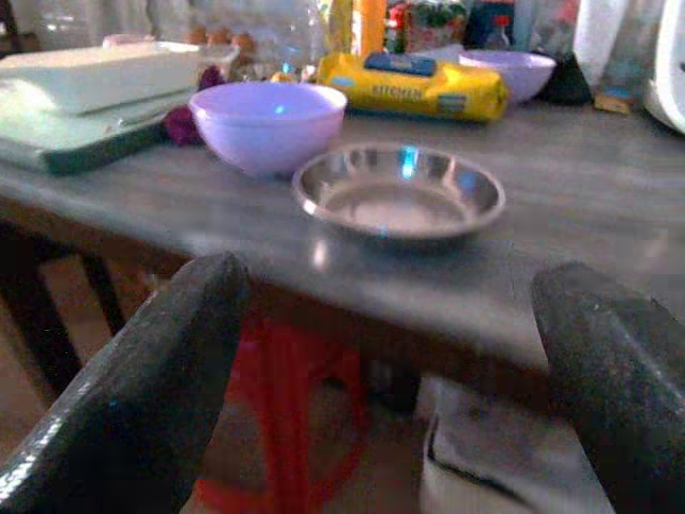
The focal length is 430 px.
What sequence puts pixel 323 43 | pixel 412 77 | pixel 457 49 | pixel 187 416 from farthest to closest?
pixel 323 43, pixel 457 49, pixel 412 77, pixel 187 416

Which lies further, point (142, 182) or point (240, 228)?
point (142, 182)

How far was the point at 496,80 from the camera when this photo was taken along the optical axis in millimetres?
518

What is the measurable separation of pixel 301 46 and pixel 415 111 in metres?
0.423

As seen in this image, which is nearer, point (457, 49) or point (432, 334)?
point (432, 334)

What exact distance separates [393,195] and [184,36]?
0.876 metres

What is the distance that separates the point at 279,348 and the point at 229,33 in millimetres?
641

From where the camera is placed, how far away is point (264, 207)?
0.355m

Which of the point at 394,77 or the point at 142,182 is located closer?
the point at 142,182

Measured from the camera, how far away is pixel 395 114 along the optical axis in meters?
0.577

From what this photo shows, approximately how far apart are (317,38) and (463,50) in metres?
0.298

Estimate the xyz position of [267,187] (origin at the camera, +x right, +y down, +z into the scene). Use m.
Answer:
(-0.067, -0.057, 0.384)

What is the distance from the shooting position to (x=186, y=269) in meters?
0.083

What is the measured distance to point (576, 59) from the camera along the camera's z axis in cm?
67.3

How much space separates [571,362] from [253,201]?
1.016ft

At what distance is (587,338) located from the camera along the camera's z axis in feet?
0.253

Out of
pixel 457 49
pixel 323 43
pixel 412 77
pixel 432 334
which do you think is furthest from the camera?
pixel 323 43

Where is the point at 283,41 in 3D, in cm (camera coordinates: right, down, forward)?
(-12.0, -42.6, 87.2)

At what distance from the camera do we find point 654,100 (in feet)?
1.815

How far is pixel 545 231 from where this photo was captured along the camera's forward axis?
0.332 metres

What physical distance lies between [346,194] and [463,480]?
554 millimetres

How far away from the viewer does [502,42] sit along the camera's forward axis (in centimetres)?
71.8

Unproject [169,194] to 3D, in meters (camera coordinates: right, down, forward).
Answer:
(-0.150, -0.050, 0.374)
